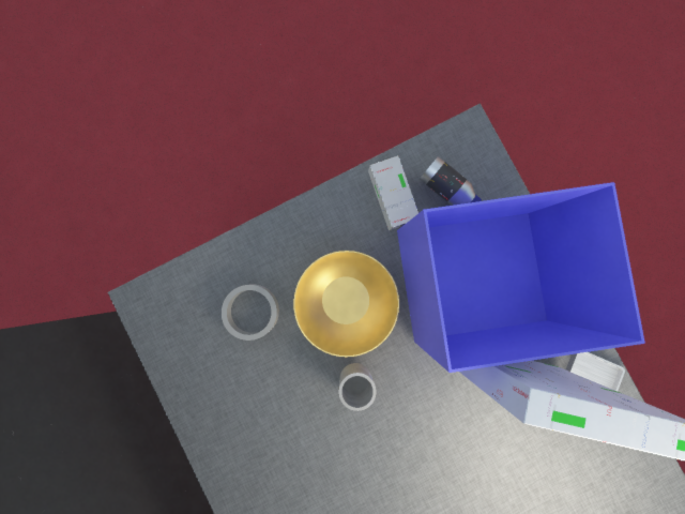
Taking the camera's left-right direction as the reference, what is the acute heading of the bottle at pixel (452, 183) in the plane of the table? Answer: 40°
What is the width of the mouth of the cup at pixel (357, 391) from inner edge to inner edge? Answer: 49 mm
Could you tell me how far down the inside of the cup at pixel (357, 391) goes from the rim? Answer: 61 mm
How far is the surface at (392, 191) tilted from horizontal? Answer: 0°
